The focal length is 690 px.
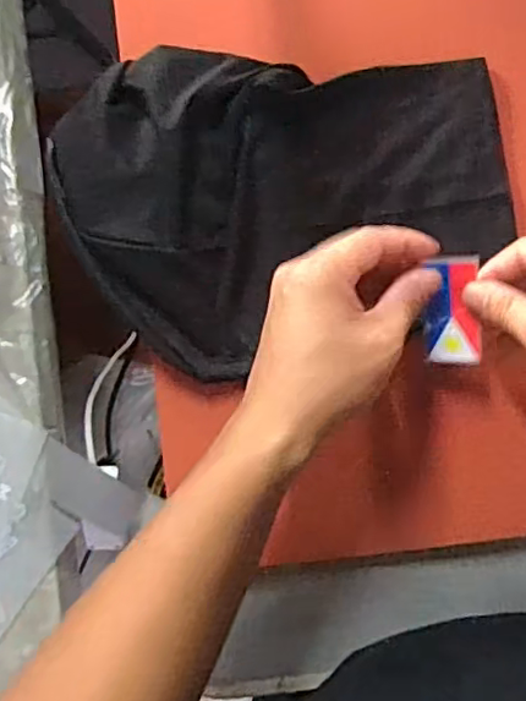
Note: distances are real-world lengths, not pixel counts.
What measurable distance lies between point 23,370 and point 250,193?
30.5 cm

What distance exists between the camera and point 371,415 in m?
0.452

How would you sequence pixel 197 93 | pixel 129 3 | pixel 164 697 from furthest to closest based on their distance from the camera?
pixel 129 3 > pixel 197 93 > pixel 164 697

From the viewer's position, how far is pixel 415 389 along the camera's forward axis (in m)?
0.445

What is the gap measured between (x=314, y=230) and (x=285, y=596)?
0.244 meters

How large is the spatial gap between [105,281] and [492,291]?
0.241 m

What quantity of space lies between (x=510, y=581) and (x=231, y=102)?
0.358m

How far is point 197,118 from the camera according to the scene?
43.5 centimetres

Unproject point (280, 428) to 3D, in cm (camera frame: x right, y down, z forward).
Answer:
(1.0, 3.7, 34.7)

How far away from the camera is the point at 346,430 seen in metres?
0.456

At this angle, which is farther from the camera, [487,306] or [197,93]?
[197,93]

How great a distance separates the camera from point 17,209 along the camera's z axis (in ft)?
2.177

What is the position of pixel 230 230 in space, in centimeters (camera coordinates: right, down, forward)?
(-2.1, -8.0, 45.6)

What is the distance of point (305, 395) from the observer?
13.75 inches

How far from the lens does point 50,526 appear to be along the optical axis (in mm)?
645

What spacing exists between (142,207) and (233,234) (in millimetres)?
60

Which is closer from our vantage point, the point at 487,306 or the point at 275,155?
the point at 487,306

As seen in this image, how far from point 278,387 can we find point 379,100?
21.8 centimetres

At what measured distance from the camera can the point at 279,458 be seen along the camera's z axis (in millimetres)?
348

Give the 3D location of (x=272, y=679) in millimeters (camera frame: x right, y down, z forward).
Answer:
(9, 211, 480)

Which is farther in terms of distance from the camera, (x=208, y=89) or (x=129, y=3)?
(x=129, y=3)

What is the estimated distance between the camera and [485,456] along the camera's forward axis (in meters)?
0.441

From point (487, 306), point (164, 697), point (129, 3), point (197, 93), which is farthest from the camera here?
point (129, 3)
